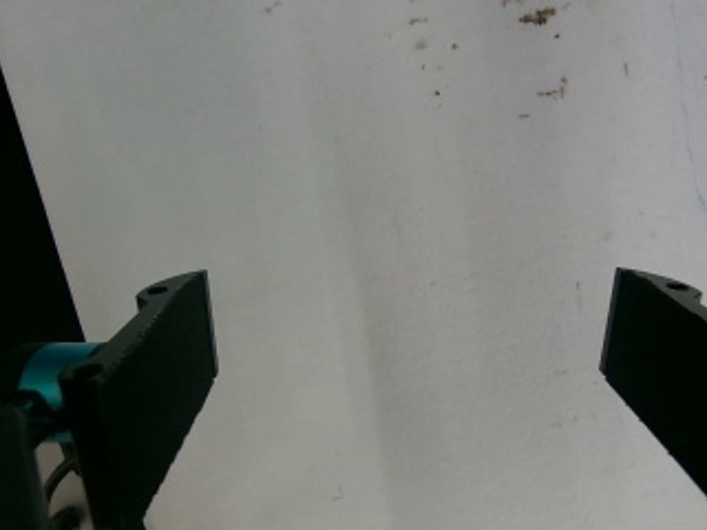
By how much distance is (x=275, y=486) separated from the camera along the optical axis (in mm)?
244

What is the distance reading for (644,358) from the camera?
0.089 m

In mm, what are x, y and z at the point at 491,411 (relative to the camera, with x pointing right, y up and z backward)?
(69, -74, -241)

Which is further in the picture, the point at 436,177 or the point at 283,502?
the point at 283,502

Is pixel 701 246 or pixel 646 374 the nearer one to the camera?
pixel 646 374

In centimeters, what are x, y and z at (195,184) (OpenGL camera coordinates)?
(-7.3, 3.7, -22.2)

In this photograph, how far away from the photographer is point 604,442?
9.62 inches

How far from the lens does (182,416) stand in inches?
3.39

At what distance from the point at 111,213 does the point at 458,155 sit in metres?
0.163

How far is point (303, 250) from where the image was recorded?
227 mm

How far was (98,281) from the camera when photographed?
0.745ft

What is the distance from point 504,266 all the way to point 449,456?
0.101 m

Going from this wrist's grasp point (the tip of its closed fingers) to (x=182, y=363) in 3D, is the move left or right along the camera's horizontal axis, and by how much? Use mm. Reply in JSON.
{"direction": "left", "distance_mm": 41}

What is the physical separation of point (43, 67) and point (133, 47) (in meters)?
0.041

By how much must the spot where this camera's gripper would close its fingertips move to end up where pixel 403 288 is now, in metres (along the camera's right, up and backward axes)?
(0.014, -0.005, -0.118)

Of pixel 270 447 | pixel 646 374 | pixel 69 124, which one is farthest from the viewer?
pixel 270 447

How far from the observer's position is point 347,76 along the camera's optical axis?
21.6 cm

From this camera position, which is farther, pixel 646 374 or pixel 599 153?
pixel 599 153

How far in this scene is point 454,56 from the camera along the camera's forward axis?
0.215 meters

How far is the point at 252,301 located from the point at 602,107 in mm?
187

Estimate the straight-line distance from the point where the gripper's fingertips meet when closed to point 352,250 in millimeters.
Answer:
116

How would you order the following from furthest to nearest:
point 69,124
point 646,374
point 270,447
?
point 270,447 > point 69,124 > point 646,374

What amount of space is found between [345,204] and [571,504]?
7.69 inches

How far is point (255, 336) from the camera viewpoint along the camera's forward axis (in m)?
0.232

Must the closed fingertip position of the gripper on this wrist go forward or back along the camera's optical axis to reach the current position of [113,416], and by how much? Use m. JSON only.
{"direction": "back", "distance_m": 0.048}

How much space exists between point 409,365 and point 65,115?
0.197 metres

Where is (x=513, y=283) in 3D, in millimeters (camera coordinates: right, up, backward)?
(77, -9, -231)
